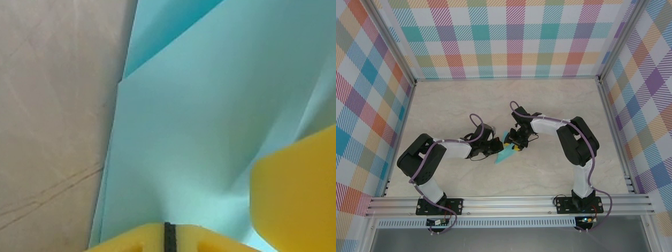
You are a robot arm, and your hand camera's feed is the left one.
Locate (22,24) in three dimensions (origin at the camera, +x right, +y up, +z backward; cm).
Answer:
(-2.4, 1.7, -7.4)

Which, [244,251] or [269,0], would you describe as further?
[269,0]

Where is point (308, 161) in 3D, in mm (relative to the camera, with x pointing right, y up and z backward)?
(25, -6, -83)

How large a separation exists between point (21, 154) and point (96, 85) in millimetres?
18

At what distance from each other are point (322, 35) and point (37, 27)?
0.286ft

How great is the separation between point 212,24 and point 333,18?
51 millimetres

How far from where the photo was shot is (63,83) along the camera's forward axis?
81 millimetres

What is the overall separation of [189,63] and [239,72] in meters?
0.017

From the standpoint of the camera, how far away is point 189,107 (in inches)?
4.00

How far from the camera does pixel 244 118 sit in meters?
0.115

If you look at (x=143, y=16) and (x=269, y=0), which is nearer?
(x=143, y=16)

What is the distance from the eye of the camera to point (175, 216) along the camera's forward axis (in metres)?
0.105

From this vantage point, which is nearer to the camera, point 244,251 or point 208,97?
point 244,251

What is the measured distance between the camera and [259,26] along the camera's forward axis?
111mm

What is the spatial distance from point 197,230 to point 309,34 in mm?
69

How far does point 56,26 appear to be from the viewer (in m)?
0.078

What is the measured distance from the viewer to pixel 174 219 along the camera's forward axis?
105mm

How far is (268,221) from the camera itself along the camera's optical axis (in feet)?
0.311

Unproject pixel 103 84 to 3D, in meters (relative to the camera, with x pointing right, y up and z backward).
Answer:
(-0.012, 0.008, -0.086)

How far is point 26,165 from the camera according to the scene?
8.0 centimetres
